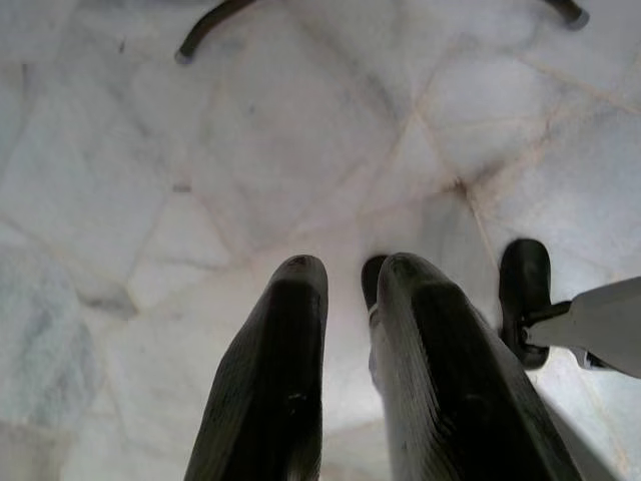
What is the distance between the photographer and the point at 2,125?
82.8 cm

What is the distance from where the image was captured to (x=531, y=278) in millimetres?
609

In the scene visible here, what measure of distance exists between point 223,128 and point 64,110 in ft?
1.176

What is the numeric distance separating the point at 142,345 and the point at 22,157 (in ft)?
1.498

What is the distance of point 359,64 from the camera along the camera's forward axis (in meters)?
0.671

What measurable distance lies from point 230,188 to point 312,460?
661mm

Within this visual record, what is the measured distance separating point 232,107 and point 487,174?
437 mm

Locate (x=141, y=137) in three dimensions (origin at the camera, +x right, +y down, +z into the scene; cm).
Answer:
(-33.0, -18.4, 73.2)

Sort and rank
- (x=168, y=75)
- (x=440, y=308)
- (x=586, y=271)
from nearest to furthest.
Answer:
(x=440, y=308) → (x=586, y=271) → (x=168, y=75)

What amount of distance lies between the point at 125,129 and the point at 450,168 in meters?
0.580

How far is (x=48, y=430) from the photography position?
2.456 ft

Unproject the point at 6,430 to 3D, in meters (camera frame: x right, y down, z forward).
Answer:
(-0.595, 0.356, 0.759)

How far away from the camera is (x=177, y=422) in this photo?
0.715 m

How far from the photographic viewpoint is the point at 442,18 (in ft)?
2.151

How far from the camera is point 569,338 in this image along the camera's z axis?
445mm

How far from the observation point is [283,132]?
68.6 centimetres

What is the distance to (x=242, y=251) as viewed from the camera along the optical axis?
2.287 feet

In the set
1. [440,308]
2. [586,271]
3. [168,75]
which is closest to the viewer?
[440,308]

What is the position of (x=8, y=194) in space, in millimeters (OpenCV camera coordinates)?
(-623, -89, 796)

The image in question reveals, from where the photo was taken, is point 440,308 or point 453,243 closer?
point 440,308

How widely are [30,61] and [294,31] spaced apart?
0.575 metres

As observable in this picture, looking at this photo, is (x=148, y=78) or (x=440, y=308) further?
(x=148, y=78)

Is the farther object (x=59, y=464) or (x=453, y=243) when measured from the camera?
(x=59, y=464)
